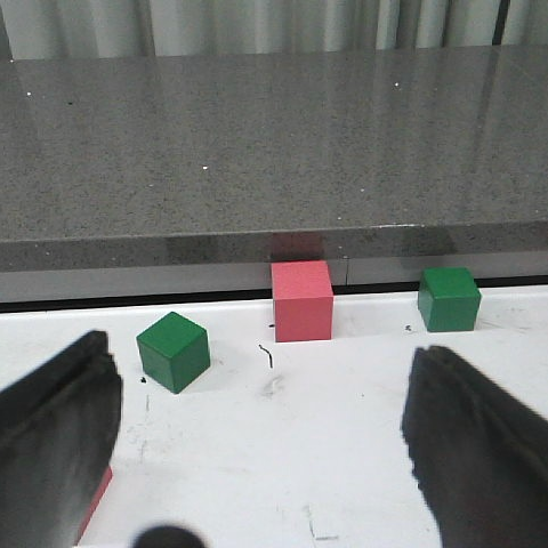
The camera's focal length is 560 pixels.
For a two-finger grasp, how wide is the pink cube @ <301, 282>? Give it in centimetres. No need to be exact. 6 cm
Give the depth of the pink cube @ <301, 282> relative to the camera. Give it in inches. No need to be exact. 22 in
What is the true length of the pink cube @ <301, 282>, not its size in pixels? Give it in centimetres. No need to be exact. 8 cm
